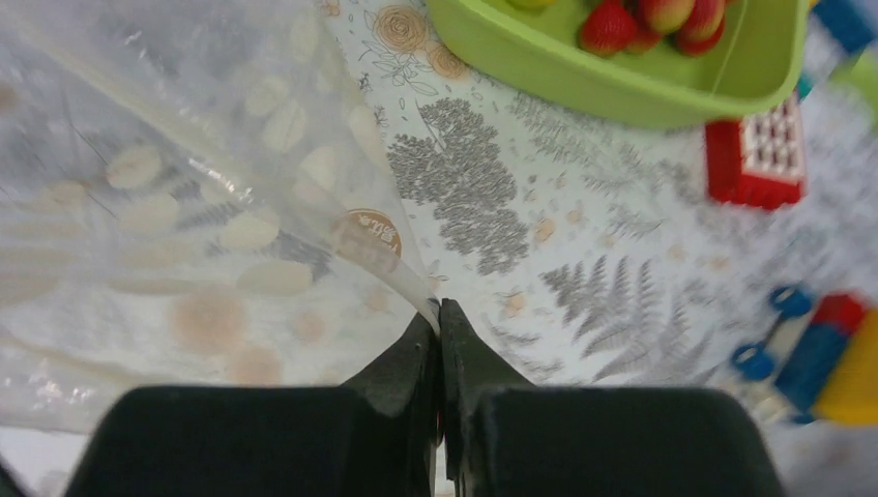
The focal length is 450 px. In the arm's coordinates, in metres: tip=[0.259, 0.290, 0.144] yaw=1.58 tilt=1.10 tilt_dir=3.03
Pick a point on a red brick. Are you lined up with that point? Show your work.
Red brick: pixel (755, 149)
Spot straight below the gripper: (391, 327)
Gap right in the picture ≈ 0.274 m
Gap up in the picture ≈ 0.135 m
Picture right, in the arm's axes = (cos(yaw), sin(yaw)) = (cos(1.58), sin(1.58)) = (-0.009, 1.000)
Picture up, in the arm's axes = (-sin(yaw), cos(yaw)) = (-1.000, -0.009)
Move = gap right * picture right + gap up * picture up = 0.274 * (-0.009, 1.000) + 0.135 * (-1.000, -0.009) = (-0.137, 0.273) m
Goal = tip + move = (0.259, 0.290) + (-0.137, 0.273) = (0.122, 0.563) m
Length of the move = sqrt((-0.137)^2 + 0.273^2) = 0.305 m
Lined up (within 0.02 m)? 0.305 >= 0.02, so no
